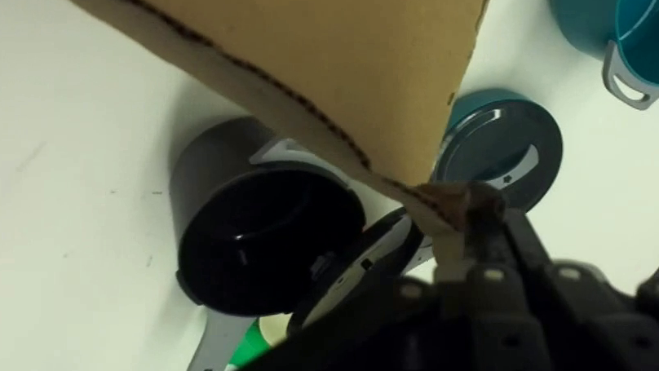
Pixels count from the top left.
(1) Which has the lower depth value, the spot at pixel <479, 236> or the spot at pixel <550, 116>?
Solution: The spot at pixel <479, 236>.
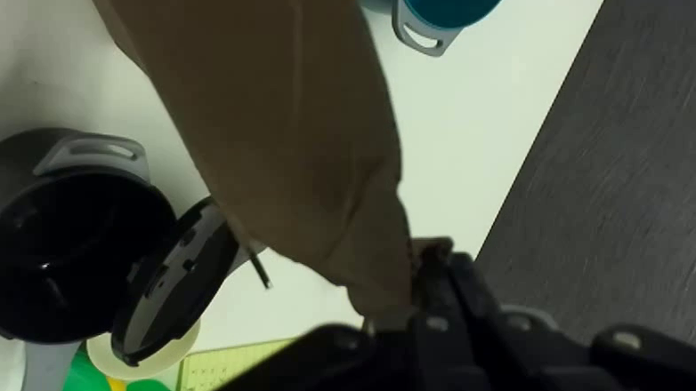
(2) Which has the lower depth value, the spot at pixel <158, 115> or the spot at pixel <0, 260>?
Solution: The spot at pixel <0, 260>.
